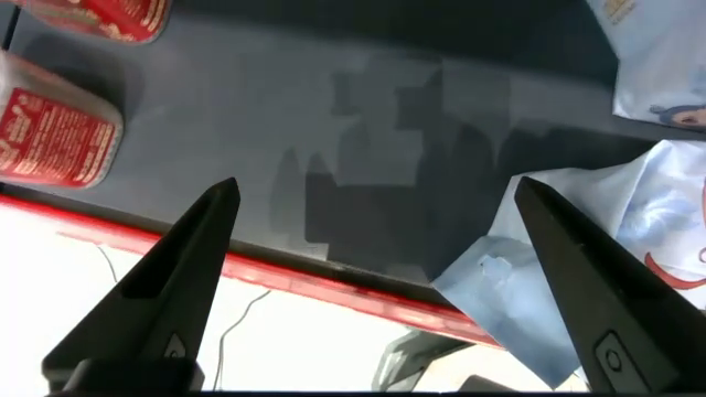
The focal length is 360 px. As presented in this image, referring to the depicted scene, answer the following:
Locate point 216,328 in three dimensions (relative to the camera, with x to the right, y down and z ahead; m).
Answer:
(-0.403, 0.364, 1.064)

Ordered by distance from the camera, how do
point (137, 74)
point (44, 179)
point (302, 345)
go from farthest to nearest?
point (302, 345) > point (137, 74) > point (44, 179)

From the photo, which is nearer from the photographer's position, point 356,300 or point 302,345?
point 356,300

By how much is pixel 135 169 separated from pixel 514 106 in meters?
0.22

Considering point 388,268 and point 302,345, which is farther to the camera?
point 302,345

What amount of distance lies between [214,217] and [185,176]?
0.369 feet

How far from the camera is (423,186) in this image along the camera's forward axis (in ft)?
0.66

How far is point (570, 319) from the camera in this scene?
0.10 meters

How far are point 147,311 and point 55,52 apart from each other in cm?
23.3

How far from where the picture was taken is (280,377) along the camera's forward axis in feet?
3.46

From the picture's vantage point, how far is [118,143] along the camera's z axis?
0.695 feet

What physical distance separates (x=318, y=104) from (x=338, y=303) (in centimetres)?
11.3

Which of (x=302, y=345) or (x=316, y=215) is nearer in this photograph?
(x=316, y=215)

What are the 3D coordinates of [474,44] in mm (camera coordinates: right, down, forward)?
(69, -91, 207)

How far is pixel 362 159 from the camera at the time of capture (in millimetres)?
203

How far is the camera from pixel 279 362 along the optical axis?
105.2 cm

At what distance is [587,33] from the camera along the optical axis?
0.20 m

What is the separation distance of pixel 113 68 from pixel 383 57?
0.16 metres

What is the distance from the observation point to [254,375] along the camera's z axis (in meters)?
1.06

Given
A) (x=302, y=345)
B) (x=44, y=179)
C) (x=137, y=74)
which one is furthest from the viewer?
(x=302, y=345)

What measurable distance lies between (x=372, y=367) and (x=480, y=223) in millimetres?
939

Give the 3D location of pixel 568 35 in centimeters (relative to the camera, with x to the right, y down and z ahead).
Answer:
(12.1, -9.5, 20.4)

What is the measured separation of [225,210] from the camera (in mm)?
121
